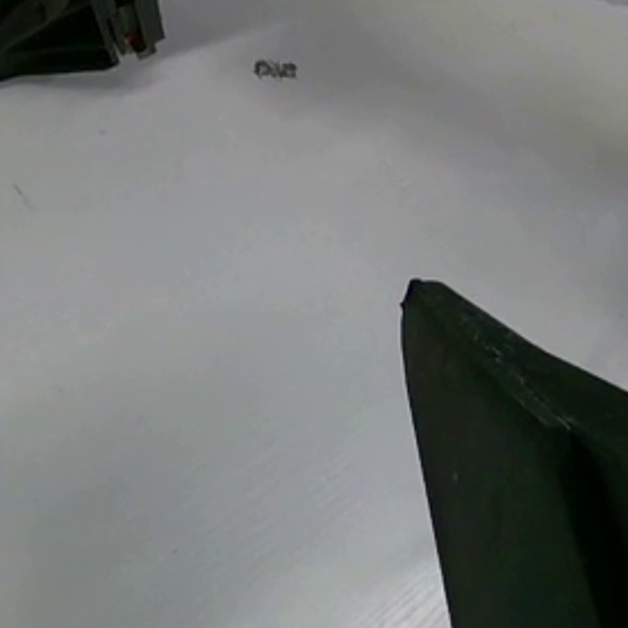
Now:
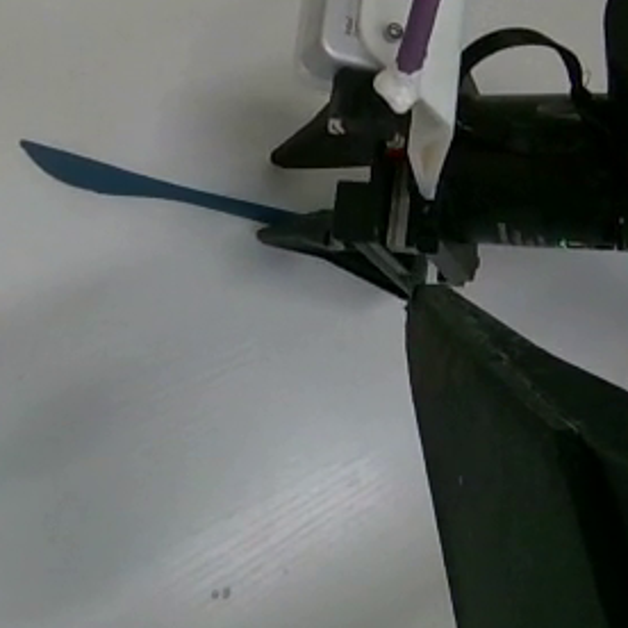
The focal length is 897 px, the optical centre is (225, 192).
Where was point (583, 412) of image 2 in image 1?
on the gripper
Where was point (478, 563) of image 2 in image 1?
on the gripper
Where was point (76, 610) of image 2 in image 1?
out of view
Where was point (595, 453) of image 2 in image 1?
on the gripper
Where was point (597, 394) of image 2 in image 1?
on the gripper
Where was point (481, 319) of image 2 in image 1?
on the gripper
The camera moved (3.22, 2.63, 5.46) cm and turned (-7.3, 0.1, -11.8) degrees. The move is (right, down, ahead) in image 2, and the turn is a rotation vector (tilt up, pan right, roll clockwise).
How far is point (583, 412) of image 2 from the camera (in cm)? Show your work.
Match in image 1: it moves with the camera, so can't triangulate
Depth ≈ 8.6 cm
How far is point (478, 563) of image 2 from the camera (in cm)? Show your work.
Match in image 1: it moves with the camera, so can't triangulate
Depth ≈ 10.2 cm
